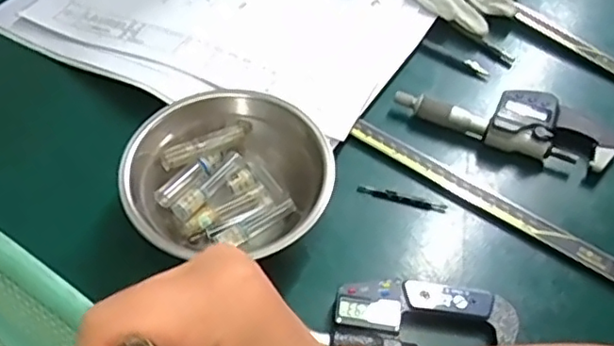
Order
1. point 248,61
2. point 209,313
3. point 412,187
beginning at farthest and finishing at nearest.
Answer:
point 248,61 → point 412,187 → point 209,313

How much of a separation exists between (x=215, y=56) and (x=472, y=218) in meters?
0.224

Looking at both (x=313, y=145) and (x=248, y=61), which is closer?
(x=313, y=145)

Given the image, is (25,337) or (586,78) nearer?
(25,337)

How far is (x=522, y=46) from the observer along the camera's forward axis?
50.4cm

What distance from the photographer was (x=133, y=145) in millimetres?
381

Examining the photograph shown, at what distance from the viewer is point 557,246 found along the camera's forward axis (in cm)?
40.2

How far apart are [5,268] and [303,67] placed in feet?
0.834

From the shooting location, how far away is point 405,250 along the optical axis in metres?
0.408

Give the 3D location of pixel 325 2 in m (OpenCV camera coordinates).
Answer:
(0.016, -0.142, 0.517)

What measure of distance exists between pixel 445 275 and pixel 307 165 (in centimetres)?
11.4

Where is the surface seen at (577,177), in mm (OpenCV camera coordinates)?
(192, 3, 440)

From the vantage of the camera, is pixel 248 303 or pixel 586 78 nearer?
pixel 248 303

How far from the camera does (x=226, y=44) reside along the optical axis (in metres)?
0.479

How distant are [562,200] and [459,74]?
130 millimetres

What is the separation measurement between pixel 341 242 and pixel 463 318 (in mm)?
90

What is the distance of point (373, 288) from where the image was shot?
368 mm

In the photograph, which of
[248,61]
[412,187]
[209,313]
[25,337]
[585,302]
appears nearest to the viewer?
[209,313]

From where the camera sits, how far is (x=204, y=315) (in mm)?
172

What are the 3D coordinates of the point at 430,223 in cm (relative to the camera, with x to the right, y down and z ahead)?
(8.3, 3.4, 41.7)

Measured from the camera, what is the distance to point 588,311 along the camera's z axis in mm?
381

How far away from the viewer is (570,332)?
1.226 ft

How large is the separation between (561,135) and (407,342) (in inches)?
8.14
